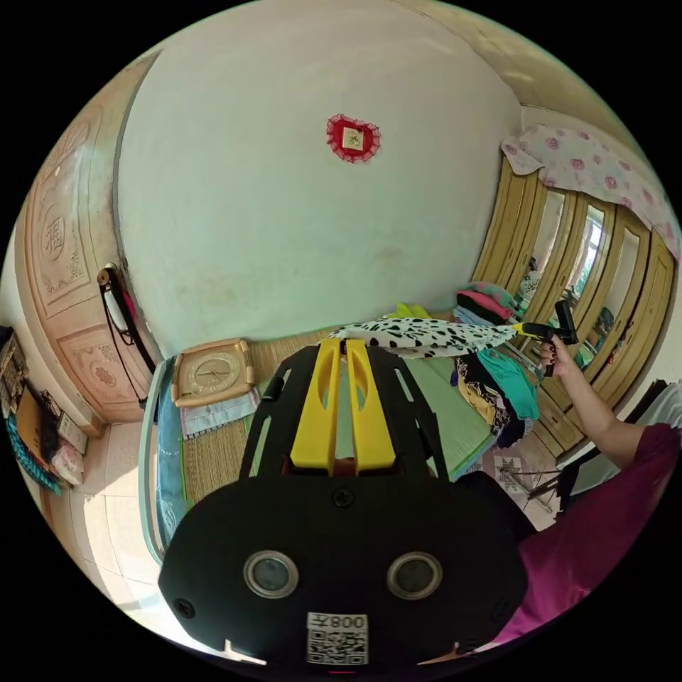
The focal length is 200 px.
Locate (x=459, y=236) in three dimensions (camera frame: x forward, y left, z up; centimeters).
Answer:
(111.3, -79.6, 77.5)

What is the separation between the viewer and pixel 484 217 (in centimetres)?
110.3

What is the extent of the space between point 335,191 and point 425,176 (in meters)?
0.528

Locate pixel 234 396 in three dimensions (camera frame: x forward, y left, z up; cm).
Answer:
(66.0, 40.2, -17.6)

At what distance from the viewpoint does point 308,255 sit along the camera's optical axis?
79.0cm

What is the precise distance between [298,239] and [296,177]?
9.74 inches

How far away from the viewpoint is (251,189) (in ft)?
1.724

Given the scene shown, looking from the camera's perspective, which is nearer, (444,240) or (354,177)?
(354,177)

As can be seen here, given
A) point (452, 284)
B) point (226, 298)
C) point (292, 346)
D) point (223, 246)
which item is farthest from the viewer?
point (452, 284)

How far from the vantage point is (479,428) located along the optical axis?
66.9 centimetres

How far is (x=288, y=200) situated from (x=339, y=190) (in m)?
0.214

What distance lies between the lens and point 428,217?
3.031 ft

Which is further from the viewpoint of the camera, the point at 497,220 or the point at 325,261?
the point at 497,220

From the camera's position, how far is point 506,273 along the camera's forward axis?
1146mm

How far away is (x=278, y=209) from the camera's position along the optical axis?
61.8 centimetres

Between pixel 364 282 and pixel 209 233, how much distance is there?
754 mm

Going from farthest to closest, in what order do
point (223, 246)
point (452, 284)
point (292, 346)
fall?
point (452, 284), point (292, 346), point (223, 246)

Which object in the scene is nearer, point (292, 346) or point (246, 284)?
point (246, 284)

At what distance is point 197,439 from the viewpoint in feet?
1.700

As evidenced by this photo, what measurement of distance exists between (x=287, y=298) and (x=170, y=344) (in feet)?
1.963

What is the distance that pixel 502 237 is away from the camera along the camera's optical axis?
3.557 ft

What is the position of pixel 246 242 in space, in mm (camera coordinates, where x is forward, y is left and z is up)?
(640, 366, 400)

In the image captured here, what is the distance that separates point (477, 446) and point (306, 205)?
3.734 ft
